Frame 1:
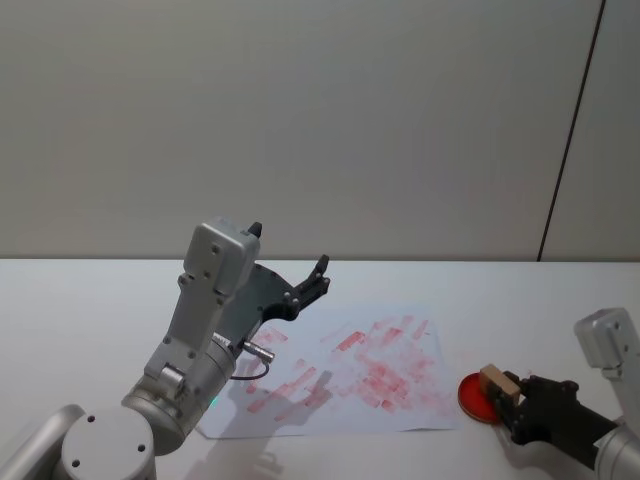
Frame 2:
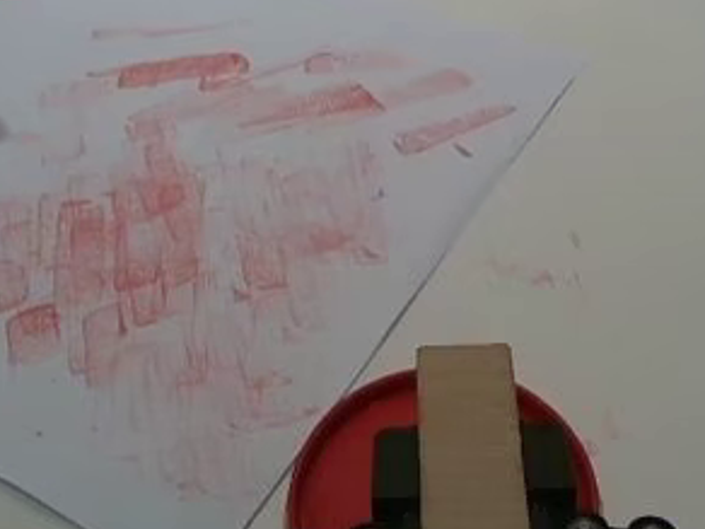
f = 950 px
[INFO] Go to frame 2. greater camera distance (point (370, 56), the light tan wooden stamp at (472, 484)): Point (370, 56)
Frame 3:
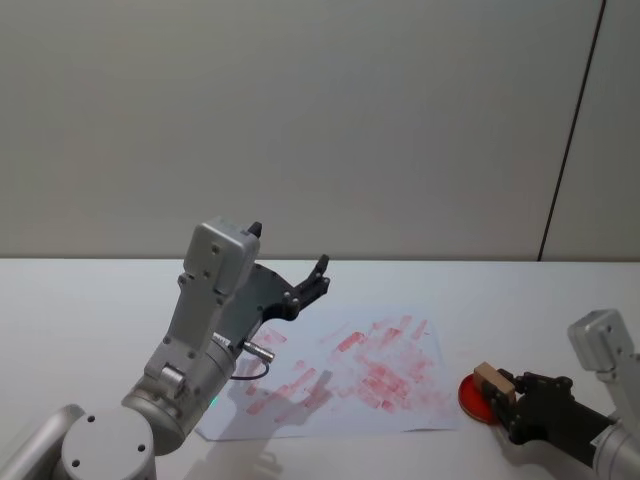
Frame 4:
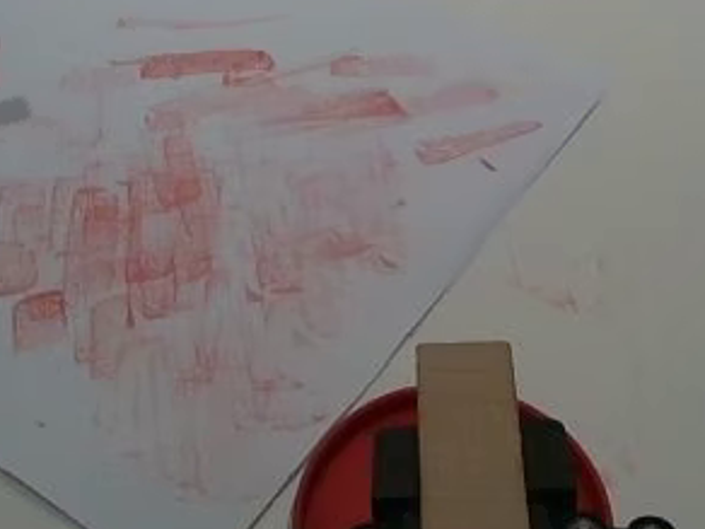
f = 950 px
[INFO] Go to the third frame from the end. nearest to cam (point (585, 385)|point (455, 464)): Point (455, 464)
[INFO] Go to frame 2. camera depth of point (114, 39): 33 cm
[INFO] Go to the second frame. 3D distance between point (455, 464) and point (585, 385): 9 cm
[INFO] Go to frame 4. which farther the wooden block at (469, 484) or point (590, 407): Point (590, 407)
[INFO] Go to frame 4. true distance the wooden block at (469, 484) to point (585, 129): 17 cm
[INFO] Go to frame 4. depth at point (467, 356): 16 cm
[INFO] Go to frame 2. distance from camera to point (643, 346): 24 cm
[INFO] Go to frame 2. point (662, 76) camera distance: 31 cm
